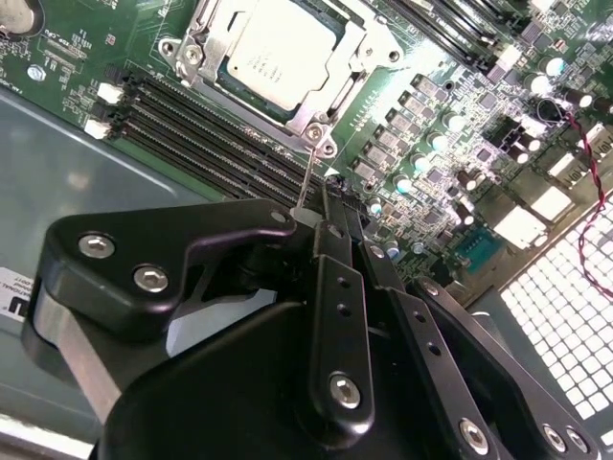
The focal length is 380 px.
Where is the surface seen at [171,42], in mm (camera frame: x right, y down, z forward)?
(-64, -89, 180)

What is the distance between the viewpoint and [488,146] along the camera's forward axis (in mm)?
204

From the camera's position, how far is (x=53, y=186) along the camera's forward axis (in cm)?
16.4

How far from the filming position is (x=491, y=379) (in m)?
0.09

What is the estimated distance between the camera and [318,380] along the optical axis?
63 millimetres

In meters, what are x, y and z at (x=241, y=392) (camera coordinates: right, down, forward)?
(-0.011, 0.028, 0.063)

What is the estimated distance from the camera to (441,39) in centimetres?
17.8

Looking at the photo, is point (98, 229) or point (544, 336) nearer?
point (98, 229)

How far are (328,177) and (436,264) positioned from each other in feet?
0.30

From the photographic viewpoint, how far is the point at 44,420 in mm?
91

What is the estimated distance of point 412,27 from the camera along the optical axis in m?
0.18

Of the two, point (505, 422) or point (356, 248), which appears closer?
point (505, 422)

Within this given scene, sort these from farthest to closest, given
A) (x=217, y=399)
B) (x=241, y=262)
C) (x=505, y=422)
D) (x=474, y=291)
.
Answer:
(x=474, y=291)
(x=241, y=262)
(x=505, y=422)
(x=217, y=399)

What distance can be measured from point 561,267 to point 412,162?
89 millimetres

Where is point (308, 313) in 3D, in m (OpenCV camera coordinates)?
(0.001, 0.019, 0.083)

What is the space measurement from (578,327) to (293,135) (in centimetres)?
15.9

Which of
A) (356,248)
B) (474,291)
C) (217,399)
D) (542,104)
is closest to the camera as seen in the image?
(217,399)

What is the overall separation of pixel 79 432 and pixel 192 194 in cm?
14.4

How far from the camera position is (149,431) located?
0.168 feet

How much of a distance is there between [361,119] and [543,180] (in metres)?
0.10

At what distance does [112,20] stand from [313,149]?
0.11 metres

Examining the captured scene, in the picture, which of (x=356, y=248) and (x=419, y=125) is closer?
(x=356, y=248)

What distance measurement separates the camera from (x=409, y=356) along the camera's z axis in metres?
0.08
